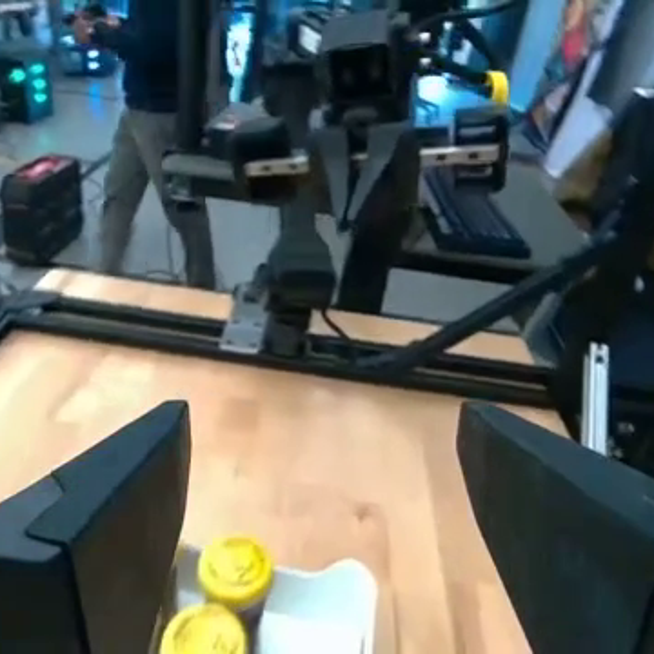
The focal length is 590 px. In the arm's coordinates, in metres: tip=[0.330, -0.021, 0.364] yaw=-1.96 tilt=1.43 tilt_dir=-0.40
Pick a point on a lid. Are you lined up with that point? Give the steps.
Lid: pixel (237, 571)
Spot straight below the gripper: below the picture
Offset right in the picture ≈ -0.007 m
Offset up in the picture ≈ 0.173 m
Picture right, in the arm's axes = (cos(yaw), sin(yaw)) = (cos(-1.96), sin(-1.96)) = (-0.379, -0.925)
Picture up, in the arm's axes = (-sin(yaw), cos(yaw)) = (0.925, -0.379)
Move = offset right × picture right + offset up × picture up = -0.007 × (-0.379, -0.925) + 0.173 × (0.925, -0.379) = (0.163, -0.059) m
Target = tip + move = (0.330, -0.021) + (0.163, -0.059) = (0.493, -0.080) m
Distance to move = √(0.163² + (-0.059)²) = 0.173 m
Lined up (within 0.02 m)? 0.173 ≥ 0.02, so no
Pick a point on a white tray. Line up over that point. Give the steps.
White tray: pixel (318, 620)
Spot straight below the gripper: below the picture
Offset right in the picture ≈ 0.063 m
Offset up in the picture ≈ 0.215 m
Picture right, in the arm's axes = (cos(yaw), sin(yaw)) = (cos(-1.96), sin(-1.96)) = (-0.379, -0.925)
Picture up, in the arm's axes = (-sin(yaw), cos(yaw)) = (0.925, -0.379)
Move = offset right × picture right + offset up × picture up = 0.063 × (-0.379, -0.925) + 0.215 × (0.925, -0.379) = (0.175, -0.140) m
Target = tip + move = (0.330, -0.021) + (0.175, -0.140) = (0.505, -0.161) m
Distance to move = √(0.175² + (-0.140)²) = 0.224 m
Lined up already (within 0.02 m)? 0.224 ≥ 0.02, so no
